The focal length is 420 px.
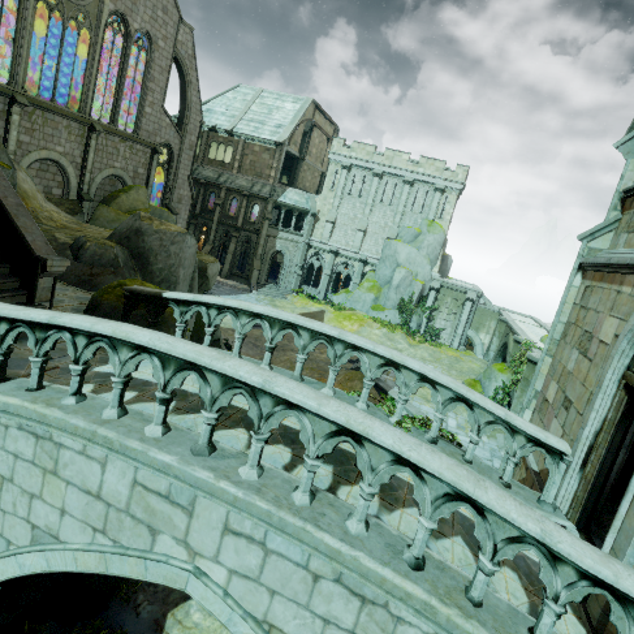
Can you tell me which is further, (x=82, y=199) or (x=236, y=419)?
(x=82, y=199)

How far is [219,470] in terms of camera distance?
4.95 meters

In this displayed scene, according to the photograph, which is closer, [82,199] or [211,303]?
[211,303]

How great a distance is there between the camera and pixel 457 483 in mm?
4115

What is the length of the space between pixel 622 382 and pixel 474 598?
4007 mm

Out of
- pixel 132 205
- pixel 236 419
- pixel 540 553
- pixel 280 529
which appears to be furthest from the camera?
pixel 132 205

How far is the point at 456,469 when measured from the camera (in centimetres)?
428

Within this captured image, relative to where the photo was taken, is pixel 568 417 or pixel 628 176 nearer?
pixel 568 417

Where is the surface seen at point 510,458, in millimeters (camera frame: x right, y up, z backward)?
(3252, -2348, -6971)

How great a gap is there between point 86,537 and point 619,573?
6055 millimetres

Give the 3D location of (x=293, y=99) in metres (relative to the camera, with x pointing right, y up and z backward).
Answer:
(-2.46, 23.48, -43.62)

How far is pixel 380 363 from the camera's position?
7.52 meters

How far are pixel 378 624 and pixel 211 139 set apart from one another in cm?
4607

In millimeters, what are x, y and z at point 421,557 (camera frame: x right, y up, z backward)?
(1108, -2520, -4503)

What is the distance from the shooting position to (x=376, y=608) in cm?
450

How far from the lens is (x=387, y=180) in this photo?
1604 inches

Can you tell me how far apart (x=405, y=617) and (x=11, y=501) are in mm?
5403

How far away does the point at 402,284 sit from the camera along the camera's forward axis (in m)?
38.7

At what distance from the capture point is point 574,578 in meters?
4.04

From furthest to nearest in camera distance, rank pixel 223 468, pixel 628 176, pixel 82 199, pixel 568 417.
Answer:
pixel 82 199 > pixel 628 176 > pixel 568 417 > pixel 223 468

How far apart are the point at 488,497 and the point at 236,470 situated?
2771 millimetres

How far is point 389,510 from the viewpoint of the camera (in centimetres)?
568

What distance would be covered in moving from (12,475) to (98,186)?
27.5m
